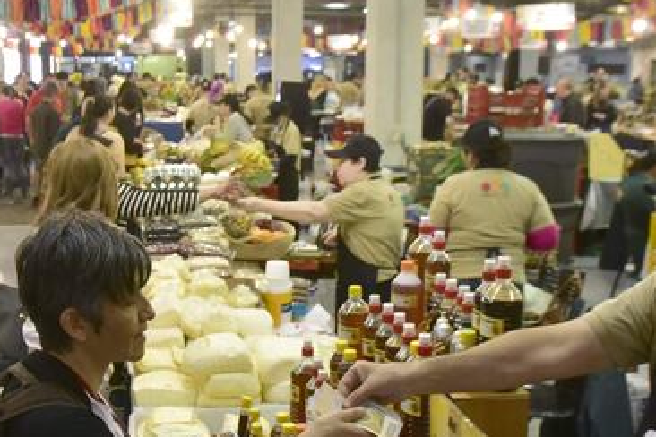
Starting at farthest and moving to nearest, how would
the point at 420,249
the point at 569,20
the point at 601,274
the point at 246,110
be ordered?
the point at 569,20, the point at 246,110, the point at 601,274, the point at 420,249

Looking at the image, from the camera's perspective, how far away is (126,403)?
4314mm

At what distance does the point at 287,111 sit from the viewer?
13.9m

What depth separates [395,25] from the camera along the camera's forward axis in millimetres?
11583

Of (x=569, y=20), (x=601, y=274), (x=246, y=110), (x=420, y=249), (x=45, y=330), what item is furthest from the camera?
(x=569, y=20)

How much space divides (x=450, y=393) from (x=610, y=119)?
52.8 feet

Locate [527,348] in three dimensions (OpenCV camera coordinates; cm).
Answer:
(48, 32, 235)

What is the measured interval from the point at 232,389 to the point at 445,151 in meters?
6.66

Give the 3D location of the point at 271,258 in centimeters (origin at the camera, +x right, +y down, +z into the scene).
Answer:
(-38, 27, 620)

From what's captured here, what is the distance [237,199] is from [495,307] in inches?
165

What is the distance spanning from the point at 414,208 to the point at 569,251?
100.0 inches

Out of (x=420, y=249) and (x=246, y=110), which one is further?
(x=246, y=110)

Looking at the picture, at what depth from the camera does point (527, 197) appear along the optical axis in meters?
5.49

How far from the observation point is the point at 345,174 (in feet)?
19.7

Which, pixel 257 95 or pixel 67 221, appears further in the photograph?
pixel 257 95

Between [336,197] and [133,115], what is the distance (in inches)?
213

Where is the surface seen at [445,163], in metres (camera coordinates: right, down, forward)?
(1.19, -0.56, 9.86)

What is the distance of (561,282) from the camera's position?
191 inches

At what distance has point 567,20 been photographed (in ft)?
65.5

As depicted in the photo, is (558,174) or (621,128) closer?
(558,174)

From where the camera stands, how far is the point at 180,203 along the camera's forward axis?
6708mm

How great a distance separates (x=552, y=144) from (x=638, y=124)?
22.3ft

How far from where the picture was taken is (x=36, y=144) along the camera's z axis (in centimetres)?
1252
